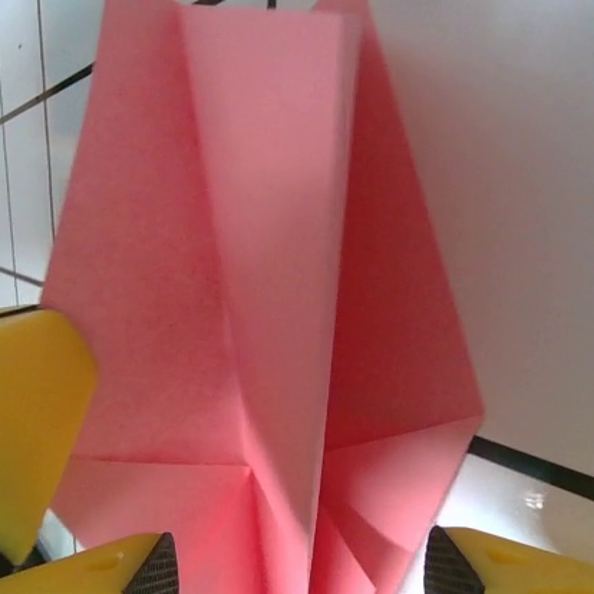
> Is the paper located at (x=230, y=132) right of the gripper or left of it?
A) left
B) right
A) left
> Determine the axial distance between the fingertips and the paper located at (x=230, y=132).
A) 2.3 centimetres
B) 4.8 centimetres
B) 4.8 centimetres
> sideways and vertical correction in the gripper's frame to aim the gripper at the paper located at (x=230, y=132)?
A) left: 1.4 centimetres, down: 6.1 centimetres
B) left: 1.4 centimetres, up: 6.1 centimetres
B) left: 1.4 centimetres, up: 6.1 centimetres
